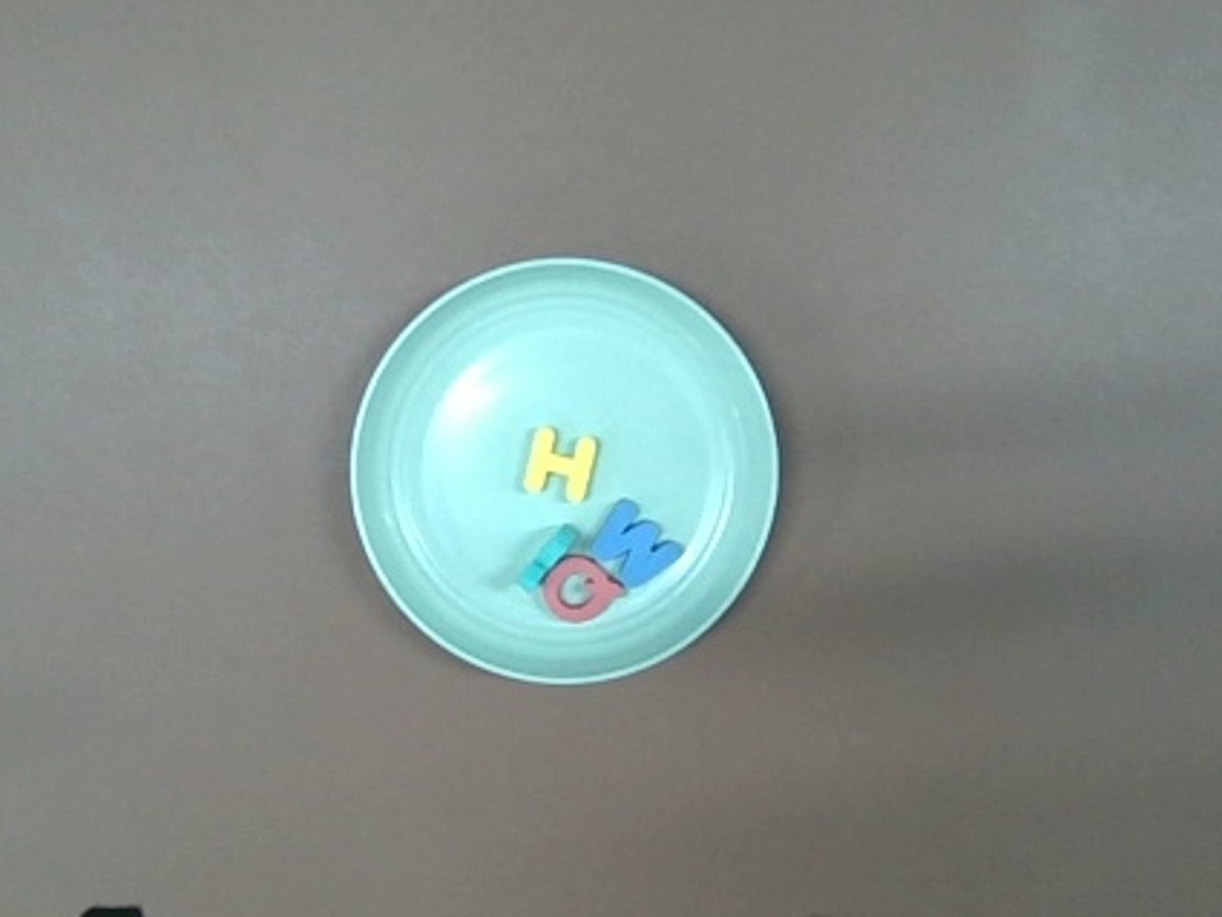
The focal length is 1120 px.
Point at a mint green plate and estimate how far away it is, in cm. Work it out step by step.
Position in the image: (579, 346)
Endpoints: (352, 471), (777, 471)
Apparent size = 777 - 352 = 425 px
True size: about 19.9 cm
Distance from the camera = focal length * true size / apparent size = 1120 * 19.9 / 425 = 52.4 cm
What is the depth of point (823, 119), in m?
0.520
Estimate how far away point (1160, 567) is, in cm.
55.4
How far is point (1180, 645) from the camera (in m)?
0.561
